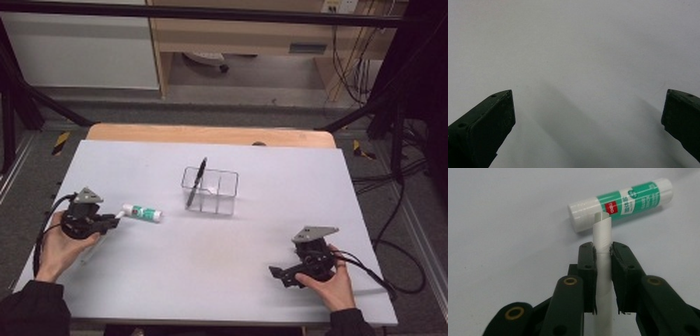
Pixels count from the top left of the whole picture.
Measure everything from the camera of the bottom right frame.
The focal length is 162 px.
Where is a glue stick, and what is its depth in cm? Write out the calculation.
Location: (622, 204)
Endpoints: (617, 190), (626, 218)
Apparent size = √((626 − 617)² + (218 − 190)²) = 29 px
Actual size ≈ 2.6 cm
Depth = focal length × actual size / apparent size = 162 × 2.6 / 29 = 14.5 cm
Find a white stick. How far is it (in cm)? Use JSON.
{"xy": [602, 254], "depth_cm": 9.9}
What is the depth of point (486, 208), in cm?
15.9
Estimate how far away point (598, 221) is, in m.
0.105
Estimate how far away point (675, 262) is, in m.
0.145
